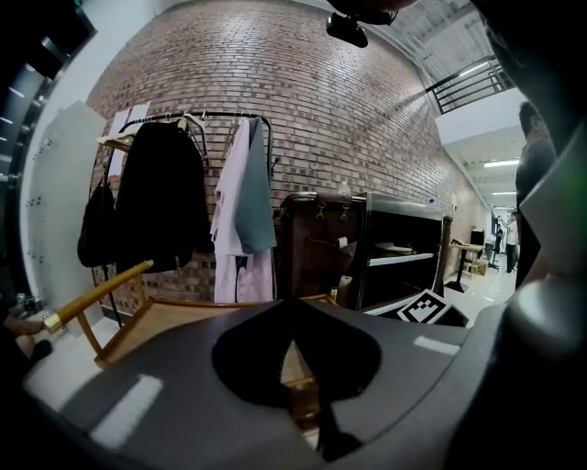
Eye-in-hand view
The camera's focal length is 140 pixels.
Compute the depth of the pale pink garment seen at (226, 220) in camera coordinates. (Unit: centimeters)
41.3 centimeters
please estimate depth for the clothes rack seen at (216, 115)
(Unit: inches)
22.0 inches
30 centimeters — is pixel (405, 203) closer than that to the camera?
no
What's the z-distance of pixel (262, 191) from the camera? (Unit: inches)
17.4 inches
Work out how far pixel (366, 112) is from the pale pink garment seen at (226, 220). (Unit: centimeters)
164.0 centimeters
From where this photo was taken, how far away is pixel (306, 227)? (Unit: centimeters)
54.8 centimeters
